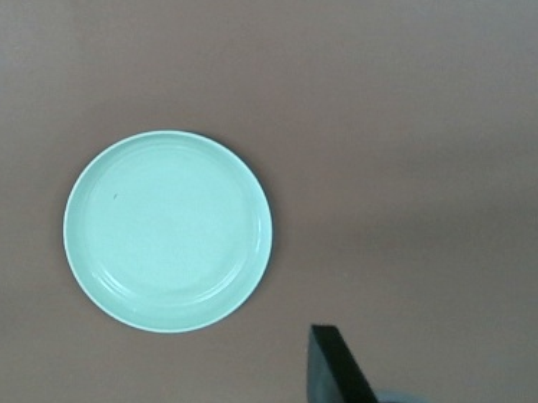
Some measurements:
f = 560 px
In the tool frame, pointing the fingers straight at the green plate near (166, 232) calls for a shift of 0.5 cm left and 8.1 cm down.
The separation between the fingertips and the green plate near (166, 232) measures 38.7 cm.
